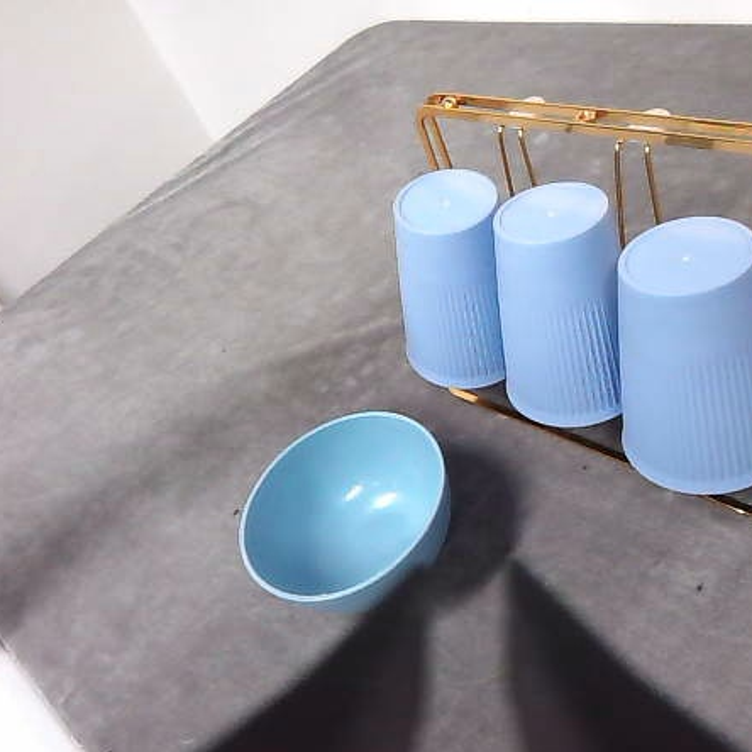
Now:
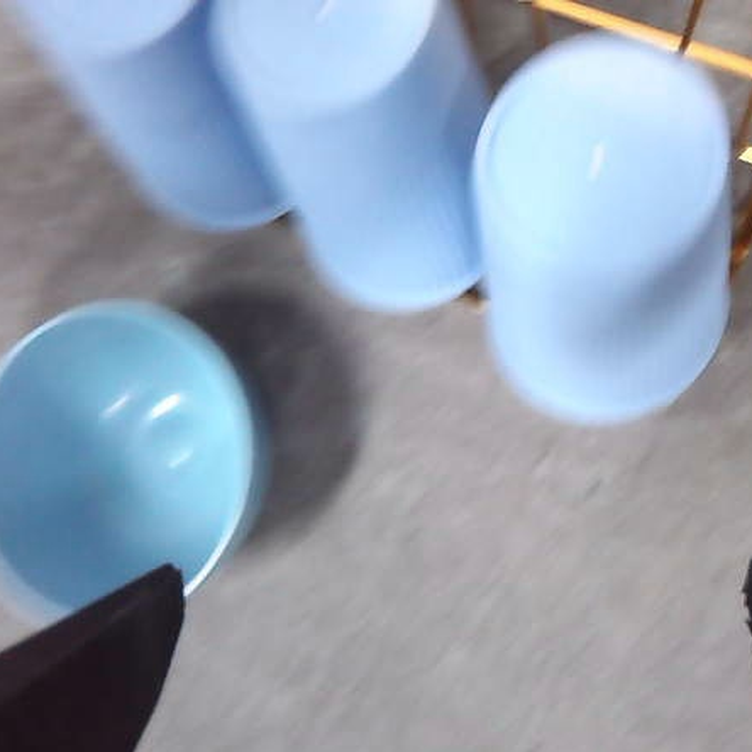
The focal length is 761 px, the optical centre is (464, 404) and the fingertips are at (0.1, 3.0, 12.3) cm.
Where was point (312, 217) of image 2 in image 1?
[513, 354]
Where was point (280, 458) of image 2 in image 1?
[452, 549]
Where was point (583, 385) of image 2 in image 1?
[687, 458]
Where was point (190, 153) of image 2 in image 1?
[452, 319]
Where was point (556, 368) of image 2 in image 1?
[669, 437]
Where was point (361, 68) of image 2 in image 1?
[562, 234]
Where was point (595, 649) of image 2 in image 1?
[697, 710]
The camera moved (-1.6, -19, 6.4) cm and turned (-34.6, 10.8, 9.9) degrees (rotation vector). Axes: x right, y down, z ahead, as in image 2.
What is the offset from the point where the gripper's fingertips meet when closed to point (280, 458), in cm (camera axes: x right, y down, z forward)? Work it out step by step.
In image 1: (452, 549)
Lens distortion: small
With the camera's turn undone = (452, 549) rotated by (34.6, -10.8, -9.9) degrees = (280, 81)
Disparity in y = 81 - 458 = -377 px
Pixels from centre = 81 - 404 = -323 px
Depth = (focal length · move down - pixels from centre · move ahead) / disparity = (761 · (-19) - (-323) · 6.4) / (-377) = (-14459 - (-2067.2)) / (-377) = -12391.8 / (-377) = 32.9 cm
Right of the camera = (x - centre x) · depth / focal length = (280 - 464) · 32.9 / 761 = -8.0 cm
Down from the camera = (y - centre y) · depth / focal length = (458 - 404) · 32.9 / 761 = 2.3 cm
From the fingertips = (right, down, depth) - fingertips = (-8.0, 2.3, 32.9) - (0.1, 3.0, 12.3) = (-8.1, -0.7, 20.6) cm
Would the fingertips close on that exact spot? no
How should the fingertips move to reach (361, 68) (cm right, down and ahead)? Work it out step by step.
In image 1: (562, 234)
Lens distortion: small
With the camera's turn undone = (562, 234) rotated by (34.6, -10.8, -9.9) degrees = (327, -423)
Disparity in y = -423 - 68 = -491 px
Pixels from centre = -423 - 404 = -827 px
Depth = (focal length · move down - pixels from centre · move ahead) / disparity = (761 · (-19) - (-827) · 6.4) / (-491) = (-14459 - (-5292.8)) / (-491) = -9166.2 / (-491) = 18.7 cm
Right of the camera = (x - centre x) · depth / focal length = (361 - 464) · 18.7 / 761 = -2.5 cm
Down from the camera = (y - centre y) · depth / focal length = (68 - 404) · 18.7 / 761 = -8.3 cm
From the fingertips = (right, down, depth) - fingertips = (-2.5, -8.3, 18.7) - (0.1, 3.0, 12.3) = (-2.6, -11.3, 6.4) cm
Would the fingertips close on that exact spot? no
